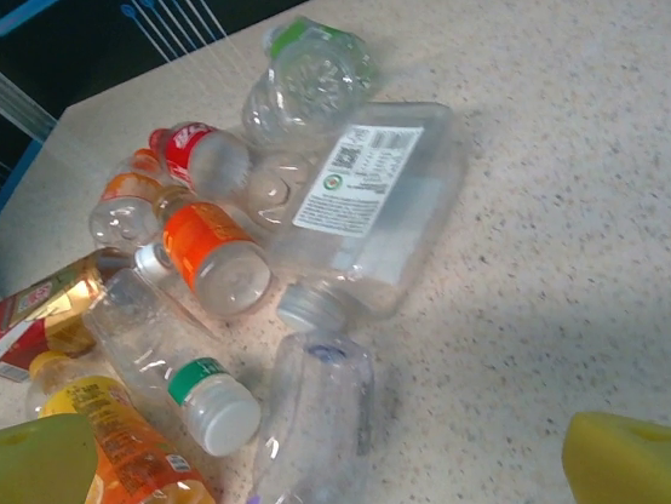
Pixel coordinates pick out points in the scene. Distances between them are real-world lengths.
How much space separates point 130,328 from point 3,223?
50.6cm

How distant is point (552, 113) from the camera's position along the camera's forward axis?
0.33 metres

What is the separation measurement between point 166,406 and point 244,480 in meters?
0.09

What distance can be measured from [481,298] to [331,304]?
3.41 inches

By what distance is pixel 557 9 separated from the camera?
379 mm

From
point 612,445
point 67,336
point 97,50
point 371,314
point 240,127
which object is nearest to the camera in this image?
point 612,445

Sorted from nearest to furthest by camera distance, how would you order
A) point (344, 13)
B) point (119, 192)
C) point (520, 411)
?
point (520, 411)
point (119, 192)
point (344, 13)

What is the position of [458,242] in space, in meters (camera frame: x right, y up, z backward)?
(0.078, 0.006, -0.302)

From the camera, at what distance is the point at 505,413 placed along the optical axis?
0.23m

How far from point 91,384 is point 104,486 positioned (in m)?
0.09

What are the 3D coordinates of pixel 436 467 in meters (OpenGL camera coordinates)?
(0.050, -0.107, -0.235)

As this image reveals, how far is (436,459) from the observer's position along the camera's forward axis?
0.24 metres

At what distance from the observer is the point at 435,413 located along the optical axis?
9.83 inches

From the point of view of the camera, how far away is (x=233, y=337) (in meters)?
0.34

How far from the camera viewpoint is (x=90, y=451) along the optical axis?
0.298 feet

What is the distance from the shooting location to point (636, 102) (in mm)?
299

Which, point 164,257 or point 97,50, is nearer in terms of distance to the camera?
point 164,257

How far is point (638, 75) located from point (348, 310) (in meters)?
0.24

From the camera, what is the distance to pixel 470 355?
0.26 meters

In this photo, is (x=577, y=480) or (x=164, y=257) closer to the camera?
(x=577, y=480)

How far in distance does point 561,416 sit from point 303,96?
0.24 m

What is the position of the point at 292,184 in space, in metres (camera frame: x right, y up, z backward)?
(-0.031, 0.048, -0.338)

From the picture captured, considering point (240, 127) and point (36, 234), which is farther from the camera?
point (36, 234)
